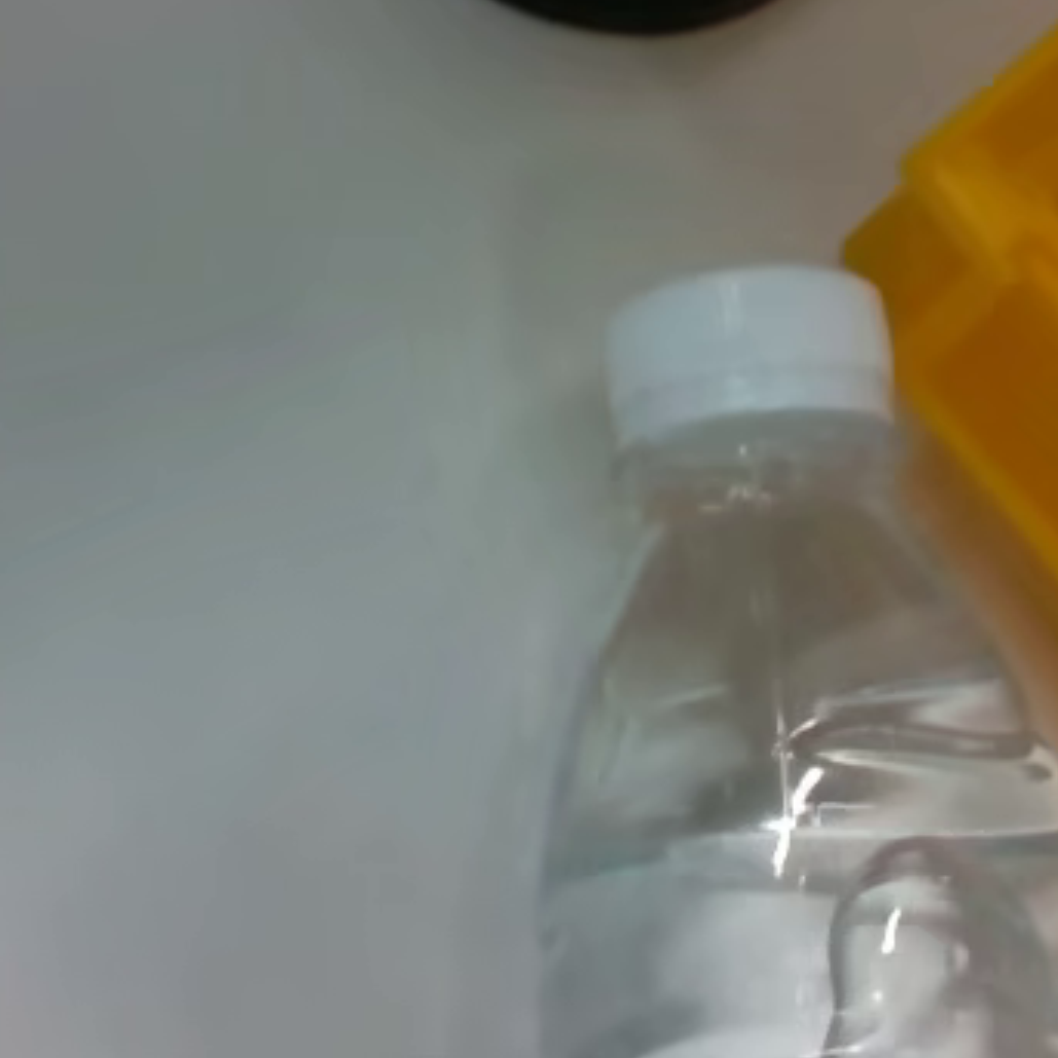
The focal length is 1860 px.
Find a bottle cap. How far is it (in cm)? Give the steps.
Location: (714, 347)
Opposite edges: (609, 367), (885, 335)
Size in the image = sqrt((885 - 609)^2 + (367 - 335)^2) = 278 px
Physical size: about 3.0 cm
Depth = focal length * physical size / size in the image = 1860 * 3.0 / 278 = 20.1 cm
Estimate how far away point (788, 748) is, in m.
0.20
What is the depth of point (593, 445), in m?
0.24
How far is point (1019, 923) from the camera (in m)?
0.19
